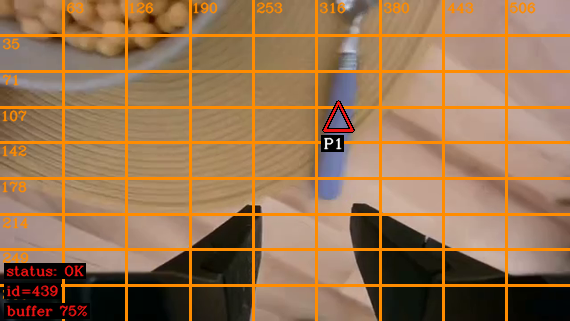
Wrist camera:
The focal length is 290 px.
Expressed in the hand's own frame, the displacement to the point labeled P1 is 2.4 cm to the right, 2.0 cm up and 8.2 cm forward.
